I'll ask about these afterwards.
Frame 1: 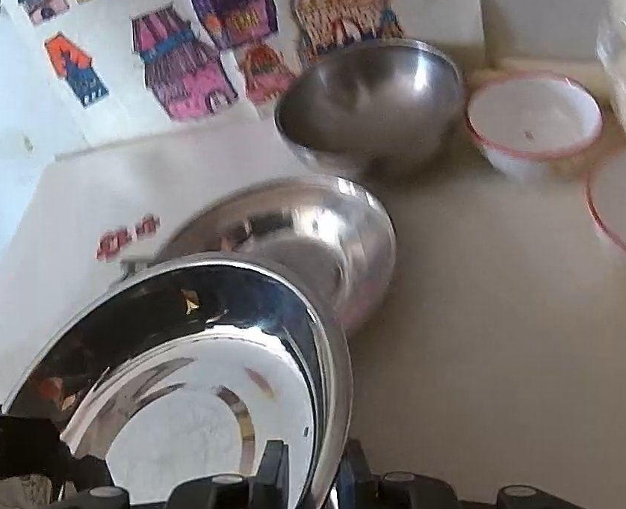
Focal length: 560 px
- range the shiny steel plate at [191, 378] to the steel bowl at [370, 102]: 10.1 in
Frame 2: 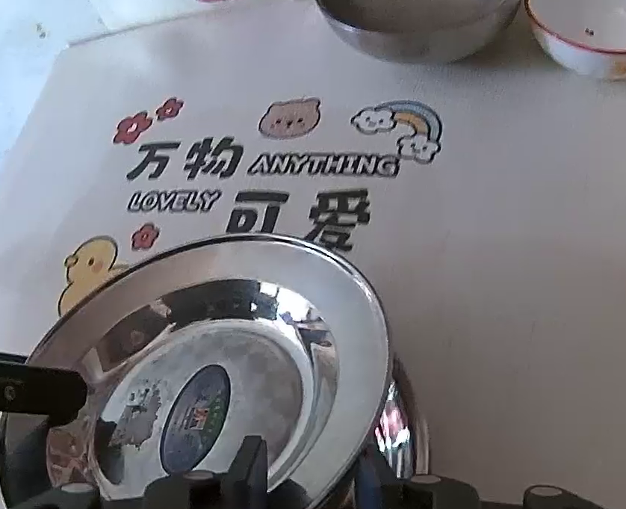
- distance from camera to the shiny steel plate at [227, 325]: 7.7 in
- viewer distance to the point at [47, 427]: 7.0 in
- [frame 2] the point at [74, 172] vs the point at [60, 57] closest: the point at [74, 172]
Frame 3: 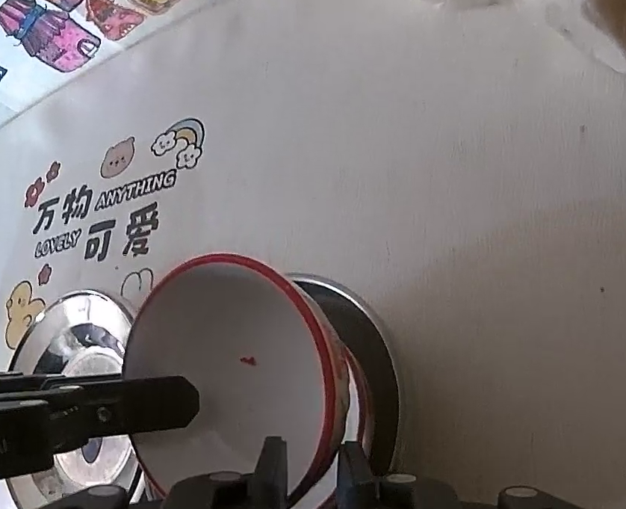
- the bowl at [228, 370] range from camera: 7.0 in
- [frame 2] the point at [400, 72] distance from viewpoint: 13.2 in
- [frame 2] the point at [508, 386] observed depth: 8.6 in
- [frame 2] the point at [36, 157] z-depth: 16.6 in
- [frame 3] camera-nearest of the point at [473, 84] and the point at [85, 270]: the point at [473, 84]
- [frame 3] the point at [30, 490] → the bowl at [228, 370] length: 9.5 in
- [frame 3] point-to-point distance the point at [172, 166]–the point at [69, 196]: 5.1 in
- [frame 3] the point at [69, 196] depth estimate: 17.7 in
